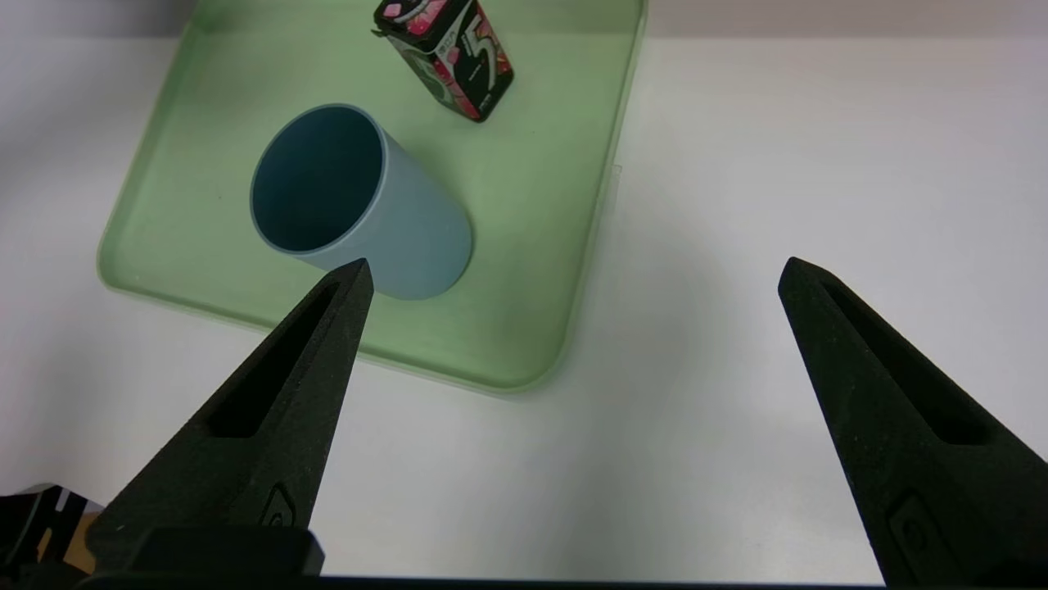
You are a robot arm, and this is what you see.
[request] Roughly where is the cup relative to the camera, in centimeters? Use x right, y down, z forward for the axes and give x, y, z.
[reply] [-9.7, -5.2, 29.0]
